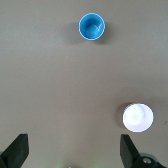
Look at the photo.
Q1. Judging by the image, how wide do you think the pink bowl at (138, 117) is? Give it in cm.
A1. 12.4 cm.

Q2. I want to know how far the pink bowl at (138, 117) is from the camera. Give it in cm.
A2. 63.6 cm.

